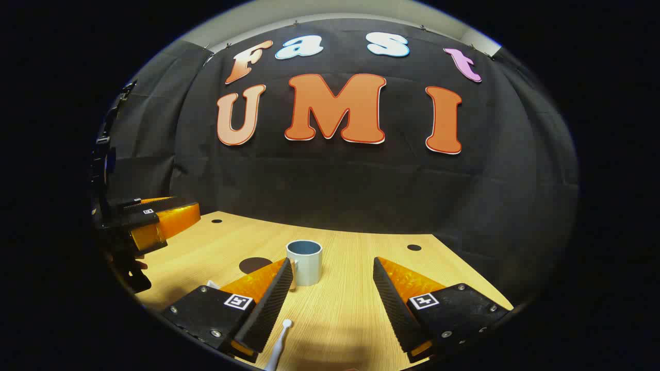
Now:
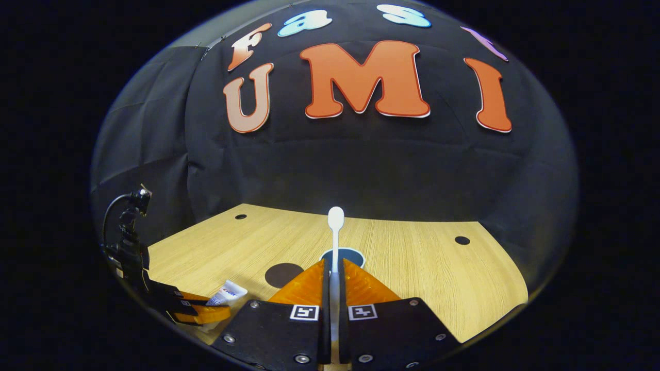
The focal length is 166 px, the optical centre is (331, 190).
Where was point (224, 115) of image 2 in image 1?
[213, 125]
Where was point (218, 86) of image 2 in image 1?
[213, 96]
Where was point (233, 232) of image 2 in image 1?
[208, 233]
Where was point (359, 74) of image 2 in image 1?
[332, 105]
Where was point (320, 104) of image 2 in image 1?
[298, 128]
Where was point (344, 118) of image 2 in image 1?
[315, 142]
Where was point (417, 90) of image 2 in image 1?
[376, 120]
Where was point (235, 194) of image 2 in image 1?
[213, 200]
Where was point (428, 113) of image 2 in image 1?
[382, 140]
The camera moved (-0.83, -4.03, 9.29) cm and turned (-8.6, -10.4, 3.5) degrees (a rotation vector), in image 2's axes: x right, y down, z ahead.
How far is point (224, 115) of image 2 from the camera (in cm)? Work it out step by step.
Same point in image 1: (213, 125)
Lens distortion: too large to triangulate
Depth by eye ~ 54.5 cm
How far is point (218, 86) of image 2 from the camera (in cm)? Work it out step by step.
Same point in image 1: (213, 96)
Lens distortion: too large to triangulate
Depth by eye ~ 47.4 cm
